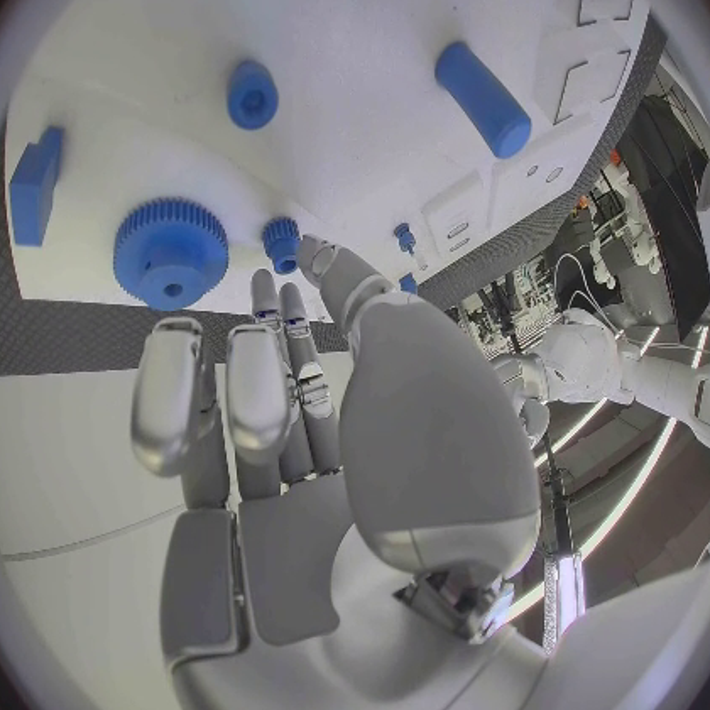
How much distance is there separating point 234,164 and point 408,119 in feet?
0.260

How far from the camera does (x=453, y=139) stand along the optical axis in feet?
0.347

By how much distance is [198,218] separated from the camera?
0.277 feet

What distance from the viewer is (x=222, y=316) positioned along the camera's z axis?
7.42 inches

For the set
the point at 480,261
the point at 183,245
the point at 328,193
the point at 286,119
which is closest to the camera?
the point at 286,119

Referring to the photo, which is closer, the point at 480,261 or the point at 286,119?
the point at 286,119

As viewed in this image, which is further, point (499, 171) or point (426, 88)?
point (499, 171)

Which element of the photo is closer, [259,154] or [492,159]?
[259,154]

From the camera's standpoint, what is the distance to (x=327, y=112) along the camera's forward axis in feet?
0.221

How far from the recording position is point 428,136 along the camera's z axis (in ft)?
0.297

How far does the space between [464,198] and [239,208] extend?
0.165m

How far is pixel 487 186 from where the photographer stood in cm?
15.5

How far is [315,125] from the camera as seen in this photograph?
0.071 m

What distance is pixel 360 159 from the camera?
95mm

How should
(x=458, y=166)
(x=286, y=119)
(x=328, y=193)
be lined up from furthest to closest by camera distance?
1. (x=458, y=166)
2. (x=328, y=193)
3. (x=286, y=119)

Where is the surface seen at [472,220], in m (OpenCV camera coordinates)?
(0.118, -0.107, 0.195)

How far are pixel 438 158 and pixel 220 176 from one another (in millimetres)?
126

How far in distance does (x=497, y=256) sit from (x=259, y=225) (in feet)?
1.453

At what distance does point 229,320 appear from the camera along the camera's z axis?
20.0cm

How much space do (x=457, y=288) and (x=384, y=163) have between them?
1.421ft

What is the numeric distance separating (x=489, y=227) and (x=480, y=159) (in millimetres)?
124

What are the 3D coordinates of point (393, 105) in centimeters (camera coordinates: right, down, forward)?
(1.6, -8.2, 7.1)

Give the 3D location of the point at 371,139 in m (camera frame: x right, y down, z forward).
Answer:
(0.007, -0.078, 0.085)
